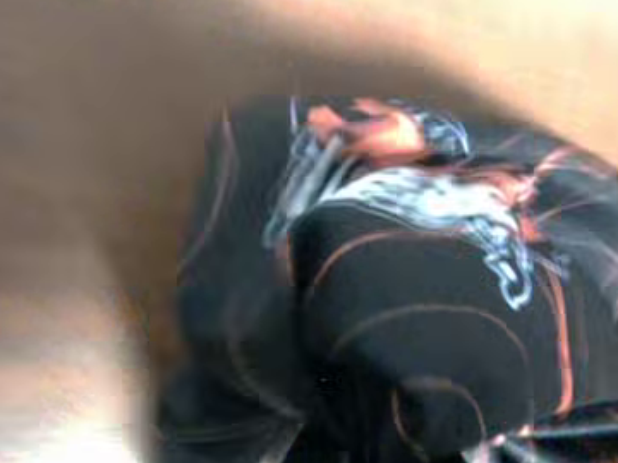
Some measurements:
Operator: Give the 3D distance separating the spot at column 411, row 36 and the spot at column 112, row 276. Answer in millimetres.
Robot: Approx. 126 millimetres.
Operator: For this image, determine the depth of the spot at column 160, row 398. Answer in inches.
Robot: Approx. 6 inches.
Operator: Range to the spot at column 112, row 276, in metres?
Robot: Approx. 0.15 metres.
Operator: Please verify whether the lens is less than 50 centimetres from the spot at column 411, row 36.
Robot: Yes.
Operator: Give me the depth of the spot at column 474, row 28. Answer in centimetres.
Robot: Approx. 21 centimetres.
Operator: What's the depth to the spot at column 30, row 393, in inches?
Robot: Approx. 5 inches.
